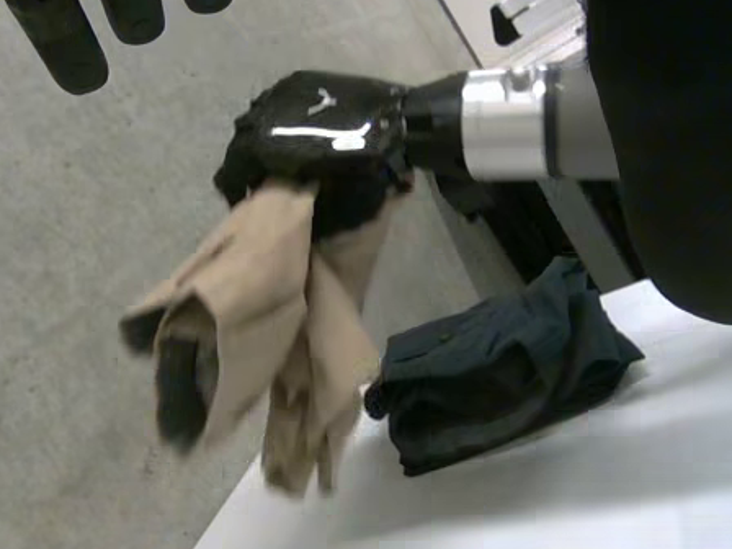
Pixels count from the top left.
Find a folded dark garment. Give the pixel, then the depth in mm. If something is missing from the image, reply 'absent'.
497,383, 563 mm
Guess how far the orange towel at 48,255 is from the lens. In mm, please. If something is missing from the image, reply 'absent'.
absent
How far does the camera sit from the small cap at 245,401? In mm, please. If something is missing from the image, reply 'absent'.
absent
